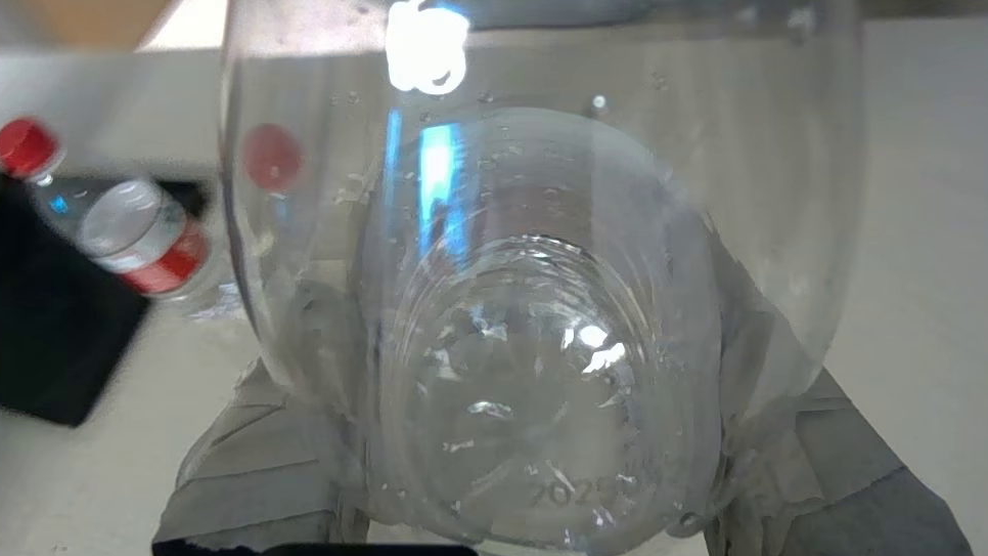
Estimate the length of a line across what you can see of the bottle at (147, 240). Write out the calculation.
True span ≈ 20.5 cm
Edges: (4, 126), (237, 312)
Span in the image = sqrt((237 - 4)^2 + (312 - 126)^2) = 298 px
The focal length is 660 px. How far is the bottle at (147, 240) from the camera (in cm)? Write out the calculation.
Depth = focal length * true span / span in the image = 660 * 20.5 / 298 = 45.4 cm
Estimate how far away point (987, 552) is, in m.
0.316
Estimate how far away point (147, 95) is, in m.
0.780
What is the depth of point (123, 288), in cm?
59.7
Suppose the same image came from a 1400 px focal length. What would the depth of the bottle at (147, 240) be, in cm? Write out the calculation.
Depth = focal length * true span / span in the image = 1400 * 20.5 / 298 = 96.3 cm
